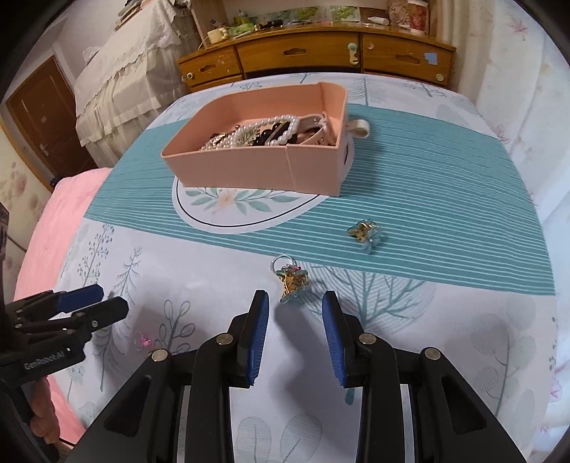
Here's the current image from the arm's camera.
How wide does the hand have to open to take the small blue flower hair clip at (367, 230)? Approximately 0.7 inches
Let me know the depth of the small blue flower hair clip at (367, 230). Approximately 5.4 inches
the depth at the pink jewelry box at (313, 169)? Approximately 5.9 inches
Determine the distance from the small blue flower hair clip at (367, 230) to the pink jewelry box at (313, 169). Approximately 2.3 inches
